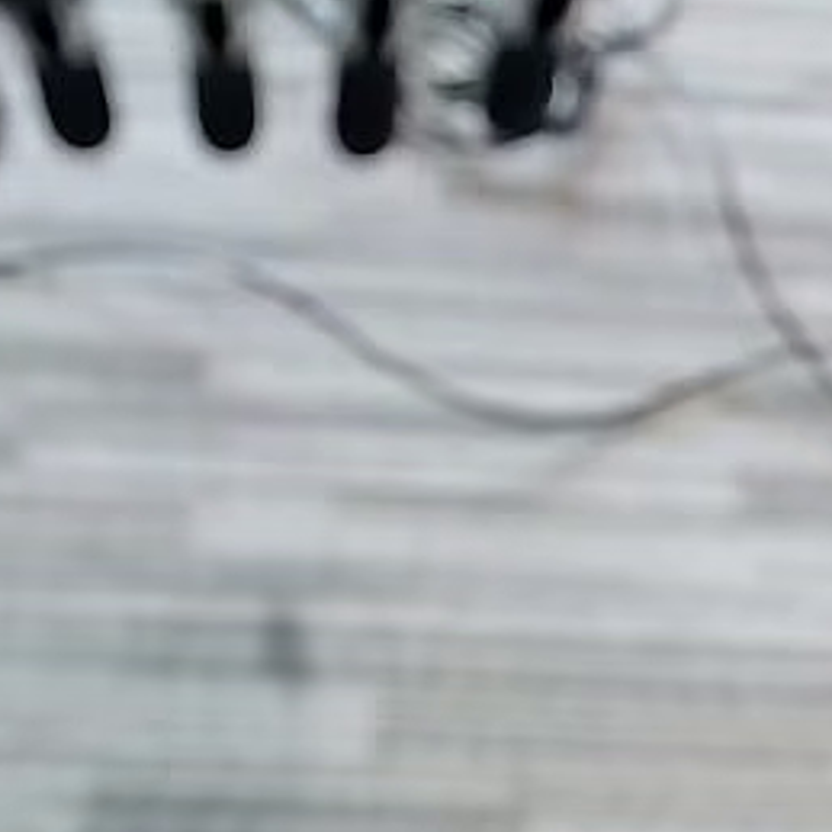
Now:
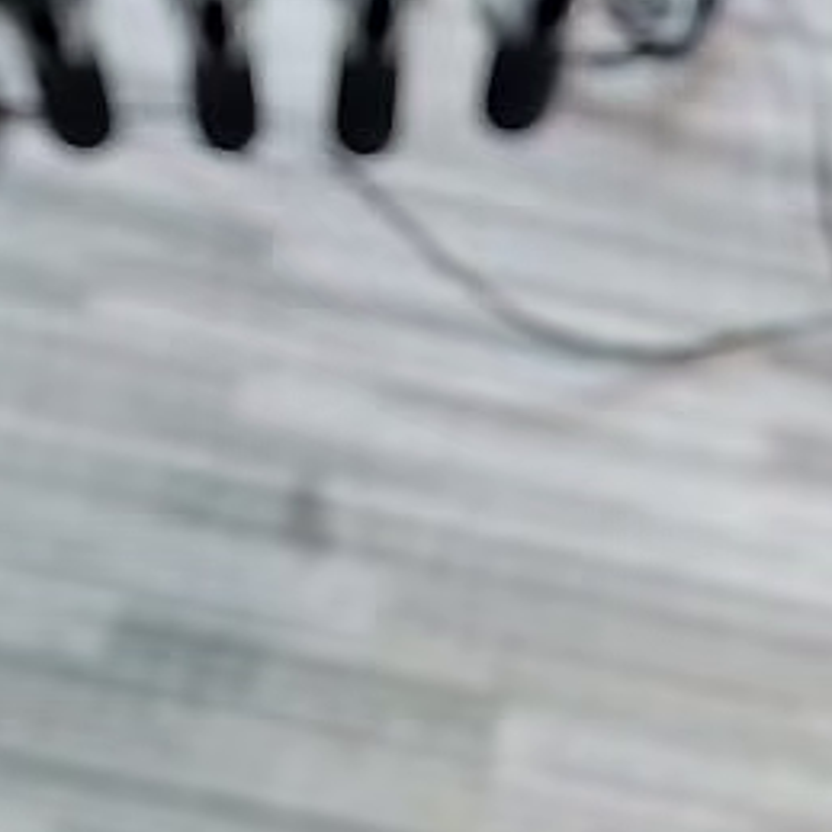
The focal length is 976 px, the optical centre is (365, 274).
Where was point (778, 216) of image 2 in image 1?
[699, 266]
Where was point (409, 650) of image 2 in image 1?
[414, 775]
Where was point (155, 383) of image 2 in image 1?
[103, 532]
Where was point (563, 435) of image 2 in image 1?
[535, 515]
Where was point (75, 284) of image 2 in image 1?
[5, 442]
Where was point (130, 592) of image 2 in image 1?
[101, 766]
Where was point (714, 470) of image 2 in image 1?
[693, 525]
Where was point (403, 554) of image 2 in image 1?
[391, 670]
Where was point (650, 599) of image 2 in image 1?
[655, 672]
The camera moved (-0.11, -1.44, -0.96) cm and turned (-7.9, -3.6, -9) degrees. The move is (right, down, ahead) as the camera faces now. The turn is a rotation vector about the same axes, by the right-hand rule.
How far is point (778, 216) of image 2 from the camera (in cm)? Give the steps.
In image 1: (699, 266)
Lens distortion: small
Without the rotation = (699, 266) rotated by (7.9, 3.6, 9) degrees = (779, 188)
Shift in y = 188 − 216 = -28 px
Pixels from centre = 188 − 274 = -86 px
Depth = (focal length × move down − pixels from centre × move ahead) / shift = (976 × (-1.44) − (-86) × (-0.96)) / (-28) = (-1405.44 − 82.56) / (-28) = -1488 / (-28) = 53.1 cm
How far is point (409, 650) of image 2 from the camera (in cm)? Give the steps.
In image 1: (414, 775)
Lens distortion: small
Without the rotation = (414, 775) rotated by (7.9, 3.6, 9) degrees = (406, 623)
Shift in y = 623 − 650 = -27 px
Pixels from centre = 623 − 274 = 349 px
Depth = (focal length × move down − pixels from centre × move ahead) / shift = (976 × (-1.44) − 349 × (-0.96)) / (-27) = (-1405.44 − (-335.04)) / (-27) = -1070.4 / (-27) = 39.6 cm
